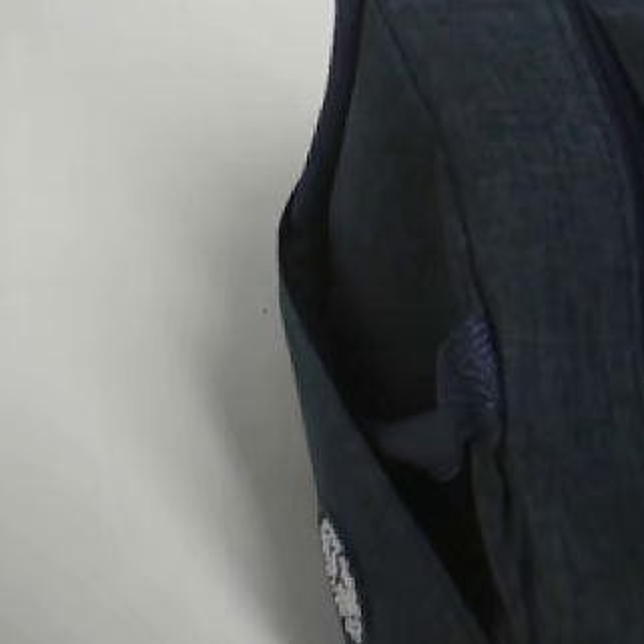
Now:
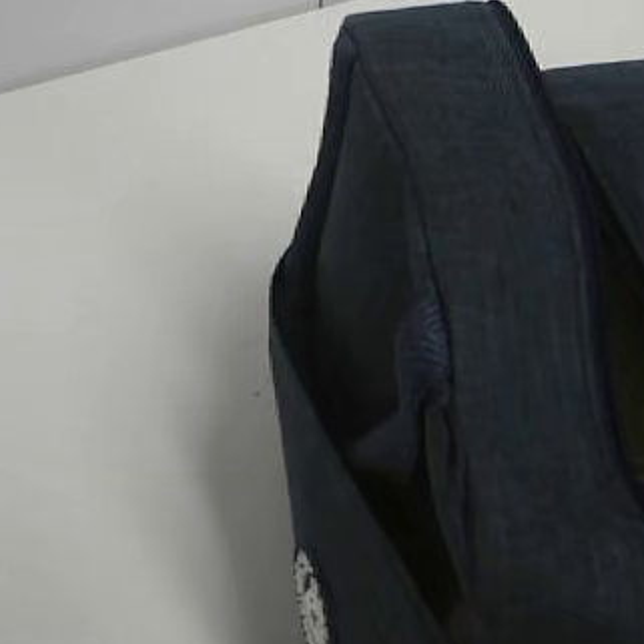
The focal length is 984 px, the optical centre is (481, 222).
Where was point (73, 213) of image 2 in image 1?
[51, 112]
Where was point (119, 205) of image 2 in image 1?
[101, 101]
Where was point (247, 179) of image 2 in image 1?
[239, 67]
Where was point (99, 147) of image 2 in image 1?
[73, 32]
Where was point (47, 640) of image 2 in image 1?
[67, 588]
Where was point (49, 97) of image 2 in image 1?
out of view
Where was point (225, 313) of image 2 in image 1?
[226, 225]
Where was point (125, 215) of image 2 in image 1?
[109, 113]
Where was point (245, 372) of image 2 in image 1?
[252, 290]
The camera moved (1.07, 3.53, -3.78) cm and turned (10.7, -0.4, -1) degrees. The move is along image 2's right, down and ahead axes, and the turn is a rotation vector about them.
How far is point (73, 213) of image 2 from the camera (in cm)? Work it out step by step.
In image 1: (51, 112)
Lens distortion: small
Without the rotation = (51, 112) rotated by (-10.7, 0.4, 1) degrees = (61, 289)
Parallax in y = 289 - 213 = 76 px
Pixels from centre = 289 - 222 = 67 px
Depth = (focal length × move down - pixels from centre × move ahead) / parallax = (984 × 3.53 - 67 × (-3.78)) / 76 = (3473.52 - (-253.26)) / 76 = 3726.78 / 76 = 49.0 cm
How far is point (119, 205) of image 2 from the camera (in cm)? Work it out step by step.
In image 1: (101, 101)
Lens distortion: small
Without the rotation = (101, 101) rotated by (-10.7, 0.4, 1) degrees = (112, 279)
Parallax in y = 279 - 205 = 74 px
Pixels from centre = 279 - 222 = 57 px
Depth = (focal length × move down - pixels from centre × move ahead) / parallax = (984 × 3.53 - 57 × (-3.78)) / 74 = (3473.52 - (-215.46)) / 74 = 3688.98 / 74 = 49.9 cm
